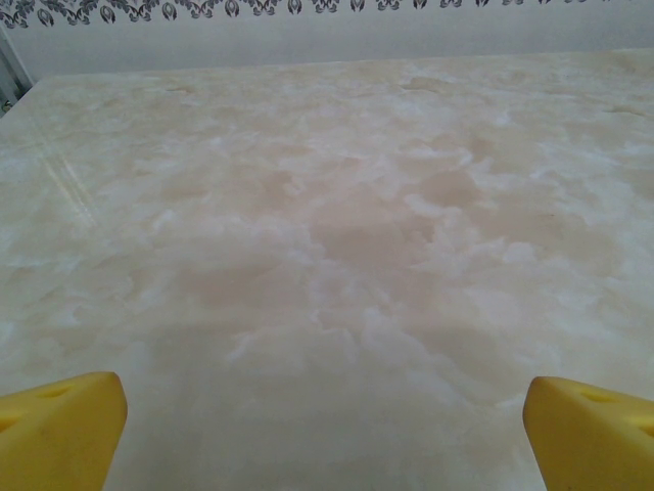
What's the depth to pixel (78, 400) (inches)?
The depth is 3.1in.

What's the depth to pixel (248, 462) (inches)?
The depth is 6.0in.

What's the depth to pixel (436, 244) (inches)?
The depth is 8.8in.

What's the depth to pixel (121, 83) (inches)?
The depth is 15.1in.

What's the depth to pixel (382, 79) (inches)?
The depth is 14.4in.

What's the depth to pixel (516, 432) (inches)?
The depth is 6.1in.

